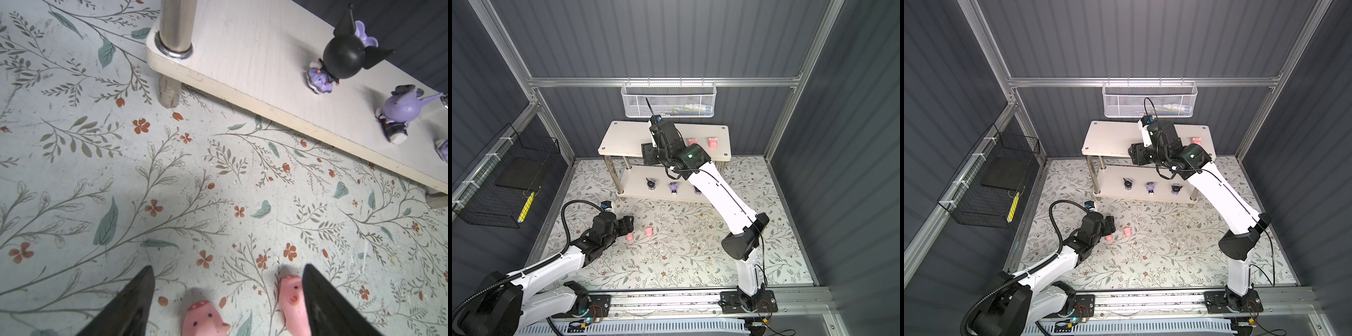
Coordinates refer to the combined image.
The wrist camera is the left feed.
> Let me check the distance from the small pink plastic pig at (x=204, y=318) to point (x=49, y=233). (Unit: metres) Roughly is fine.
Just about 0.13 m.
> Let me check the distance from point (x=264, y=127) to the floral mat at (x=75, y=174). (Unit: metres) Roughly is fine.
Just about 0.21 m.
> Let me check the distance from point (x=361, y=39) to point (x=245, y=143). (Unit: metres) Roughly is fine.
Just about 0.14 m.
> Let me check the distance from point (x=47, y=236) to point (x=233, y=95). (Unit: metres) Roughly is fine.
Just about 0.18 m.
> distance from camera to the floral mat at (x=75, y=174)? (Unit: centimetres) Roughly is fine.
16 cm, roughly.
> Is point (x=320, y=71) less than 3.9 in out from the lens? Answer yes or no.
no
